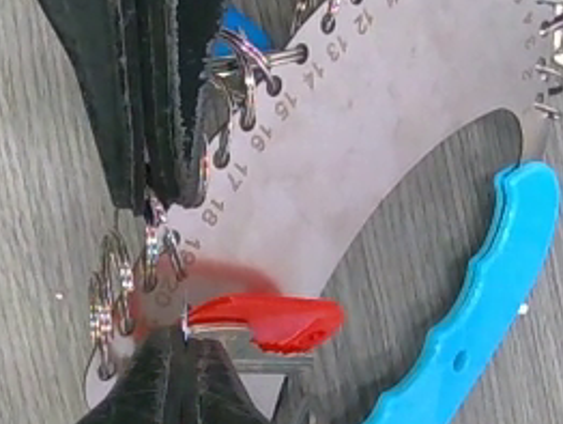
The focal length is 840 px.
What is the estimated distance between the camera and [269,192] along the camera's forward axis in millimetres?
182

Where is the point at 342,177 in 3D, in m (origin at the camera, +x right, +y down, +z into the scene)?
(0.014, -0.008, 0.196)

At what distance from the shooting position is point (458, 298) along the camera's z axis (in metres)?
0.241

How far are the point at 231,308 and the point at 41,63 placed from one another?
105 mm

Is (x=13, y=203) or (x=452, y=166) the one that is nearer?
(x=13, y=203)

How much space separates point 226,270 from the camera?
0.176 meters

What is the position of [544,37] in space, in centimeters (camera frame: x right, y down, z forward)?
(7.0, -4.7, 23.6)

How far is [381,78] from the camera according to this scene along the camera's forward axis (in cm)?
19.9

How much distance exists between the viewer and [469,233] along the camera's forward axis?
254 millimetres

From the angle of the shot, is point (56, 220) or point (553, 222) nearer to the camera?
point (56, 220)

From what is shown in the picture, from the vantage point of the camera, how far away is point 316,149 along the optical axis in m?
0.189

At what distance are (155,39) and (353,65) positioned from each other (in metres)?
0.079

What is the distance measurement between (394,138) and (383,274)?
0.180ft

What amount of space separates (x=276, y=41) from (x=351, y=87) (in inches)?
2.32

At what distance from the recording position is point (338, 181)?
19.5 cm

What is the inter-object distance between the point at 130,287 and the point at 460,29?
0.107 meters

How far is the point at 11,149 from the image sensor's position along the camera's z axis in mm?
227

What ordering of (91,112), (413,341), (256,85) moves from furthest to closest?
(413,341), (256,85), (91,112)

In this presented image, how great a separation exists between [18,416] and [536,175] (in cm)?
16.0

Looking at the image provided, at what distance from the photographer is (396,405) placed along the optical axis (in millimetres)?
226

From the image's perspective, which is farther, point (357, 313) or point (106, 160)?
point (357, 313)

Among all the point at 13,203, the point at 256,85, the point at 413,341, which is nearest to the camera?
the point at 256,85

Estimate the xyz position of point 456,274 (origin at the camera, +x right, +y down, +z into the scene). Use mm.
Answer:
(51, 18, 252)
